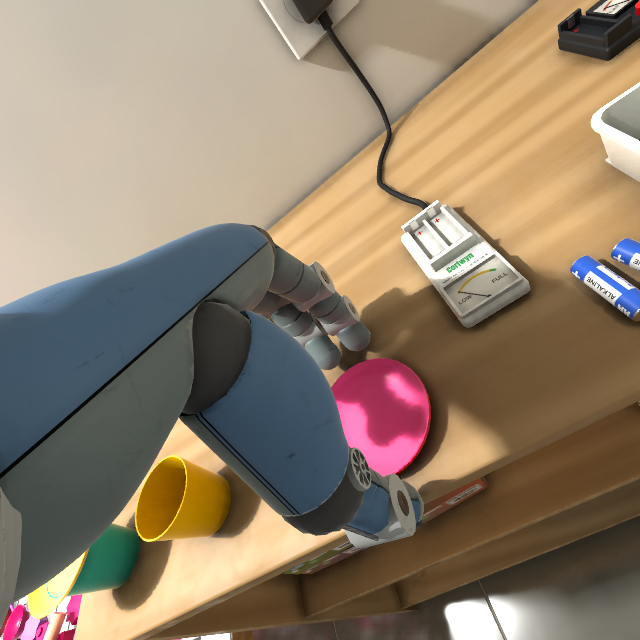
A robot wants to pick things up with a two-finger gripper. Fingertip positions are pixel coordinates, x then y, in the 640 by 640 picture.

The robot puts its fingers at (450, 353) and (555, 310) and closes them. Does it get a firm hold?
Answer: No

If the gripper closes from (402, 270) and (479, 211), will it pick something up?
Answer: Yes

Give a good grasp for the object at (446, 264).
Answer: [[418, 285], [500, 238]]

